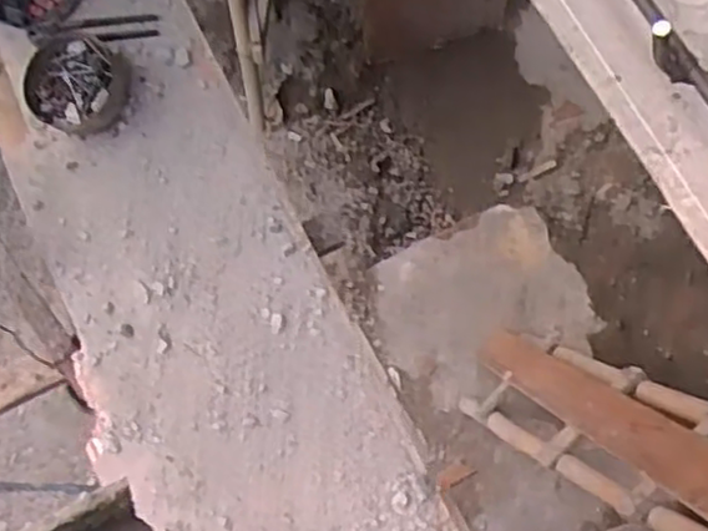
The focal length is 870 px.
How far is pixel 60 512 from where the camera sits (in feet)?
8.931

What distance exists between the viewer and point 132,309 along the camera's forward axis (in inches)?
44.61

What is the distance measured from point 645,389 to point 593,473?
10.76 inches

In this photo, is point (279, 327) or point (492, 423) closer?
point (279, 327)

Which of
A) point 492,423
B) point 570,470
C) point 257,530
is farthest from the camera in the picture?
point 492,423

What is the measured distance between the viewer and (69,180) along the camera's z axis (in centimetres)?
114.6

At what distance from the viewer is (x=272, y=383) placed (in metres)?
1.140

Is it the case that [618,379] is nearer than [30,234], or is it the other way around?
[30,234]

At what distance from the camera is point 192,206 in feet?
3.805

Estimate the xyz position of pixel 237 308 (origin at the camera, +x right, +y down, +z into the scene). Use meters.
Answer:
(-0.155, 0.057, 1.151)

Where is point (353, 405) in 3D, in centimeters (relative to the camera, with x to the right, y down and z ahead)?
(-0.1, 18.3, 113.5)

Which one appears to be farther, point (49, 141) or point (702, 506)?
point (702, 506)

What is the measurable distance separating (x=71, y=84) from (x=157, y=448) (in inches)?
19.10

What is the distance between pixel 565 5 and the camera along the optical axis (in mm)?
471

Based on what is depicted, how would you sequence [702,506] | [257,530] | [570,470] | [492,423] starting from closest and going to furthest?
[257,530]
[702,506]
[570,470]
[492,423]

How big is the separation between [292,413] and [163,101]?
45.7cm

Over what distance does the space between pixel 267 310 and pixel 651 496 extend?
4.151 ft

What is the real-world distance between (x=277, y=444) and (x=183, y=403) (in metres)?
0.133

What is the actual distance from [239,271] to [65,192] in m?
0.254

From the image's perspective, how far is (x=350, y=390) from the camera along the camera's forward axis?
1.138 meters

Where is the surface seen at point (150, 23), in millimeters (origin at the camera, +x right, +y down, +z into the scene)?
(-279, -332, 1182)

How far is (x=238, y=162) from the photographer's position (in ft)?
3.792

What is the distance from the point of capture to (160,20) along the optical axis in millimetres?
1188
